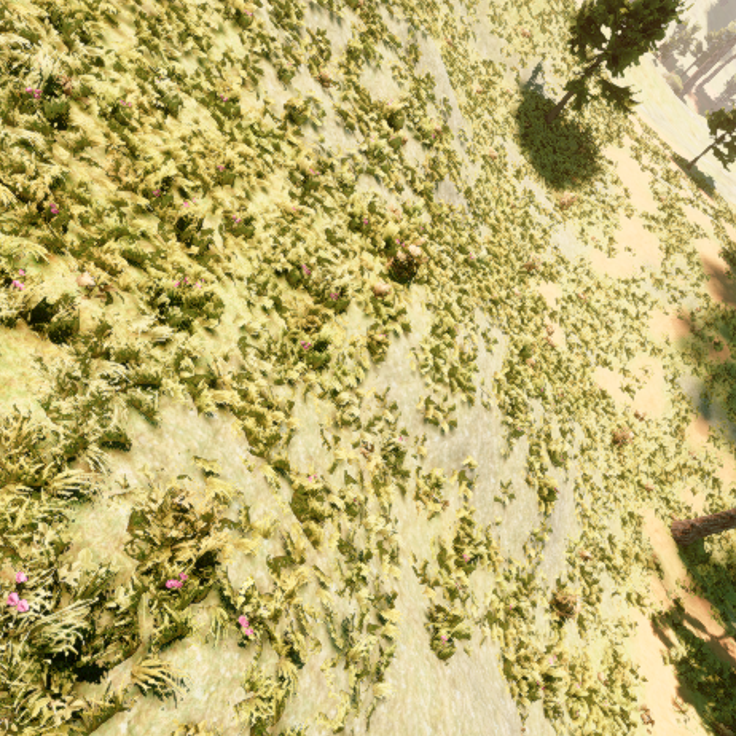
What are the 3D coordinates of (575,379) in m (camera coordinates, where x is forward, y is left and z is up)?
(18.58, -7.69, -0.47)

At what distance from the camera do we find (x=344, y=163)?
10.3 metres

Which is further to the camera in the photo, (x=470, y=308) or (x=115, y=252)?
(x=470, y=308)

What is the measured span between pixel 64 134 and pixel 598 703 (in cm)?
1482

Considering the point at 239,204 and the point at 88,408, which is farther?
the point at 239,204

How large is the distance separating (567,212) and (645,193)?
5991mm

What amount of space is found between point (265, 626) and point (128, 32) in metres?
7.87

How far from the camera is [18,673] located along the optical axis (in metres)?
2.42

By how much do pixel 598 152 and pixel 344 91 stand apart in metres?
20.8

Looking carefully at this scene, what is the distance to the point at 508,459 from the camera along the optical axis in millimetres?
11330

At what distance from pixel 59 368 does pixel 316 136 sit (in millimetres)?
7695

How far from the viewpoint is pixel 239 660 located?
3661 mm

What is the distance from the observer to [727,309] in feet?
77.7

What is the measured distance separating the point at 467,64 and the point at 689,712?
23863mm

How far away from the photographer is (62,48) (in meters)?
6.19

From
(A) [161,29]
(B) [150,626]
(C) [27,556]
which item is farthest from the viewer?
(A) [161,29]

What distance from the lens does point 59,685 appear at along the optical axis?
256 centimetres

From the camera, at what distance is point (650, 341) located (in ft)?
71.0

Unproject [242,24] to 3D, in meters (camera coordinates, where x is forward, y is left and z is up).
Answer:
(9.11, 2.13, 5.86)

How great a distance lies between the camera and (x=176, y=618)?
3178 mm

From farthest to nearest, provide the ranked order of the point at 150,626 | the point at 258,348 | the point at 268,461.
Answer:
the point at 258,348 > the point at 268,461 > the point at 150,626

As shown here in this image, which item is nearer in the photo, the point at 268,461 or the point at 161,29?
the point at 268,461

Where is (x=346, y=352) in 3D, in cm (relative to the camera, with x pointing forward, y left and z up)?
(795, 32, 22)
